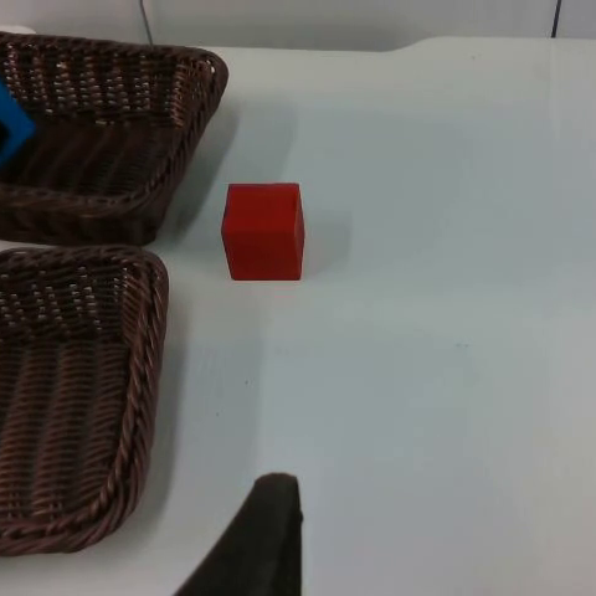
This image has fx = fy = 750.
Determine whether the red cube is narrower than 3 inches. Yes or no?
Yes
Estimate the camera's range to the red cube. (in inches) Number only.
19.8
